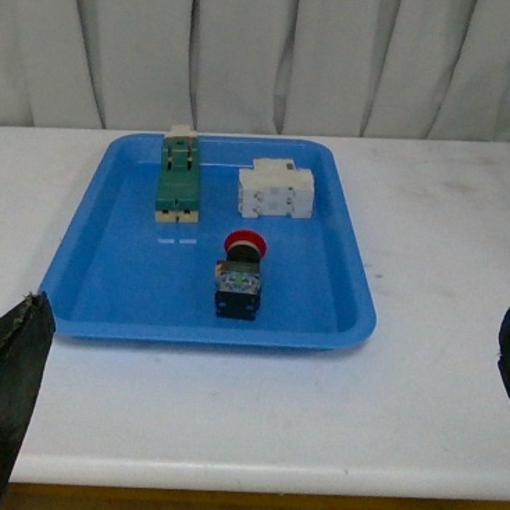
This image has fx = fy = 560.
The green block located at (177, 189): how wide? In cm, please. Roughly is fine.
approx. 4 cm
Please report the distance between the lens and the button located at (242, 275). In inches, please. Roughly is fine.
approx. 18 in
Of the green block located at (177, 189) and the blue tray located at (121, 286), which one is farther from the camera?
the green block
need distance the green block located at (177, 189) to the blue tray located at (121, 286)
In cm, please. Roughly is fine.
approx. 13 cm
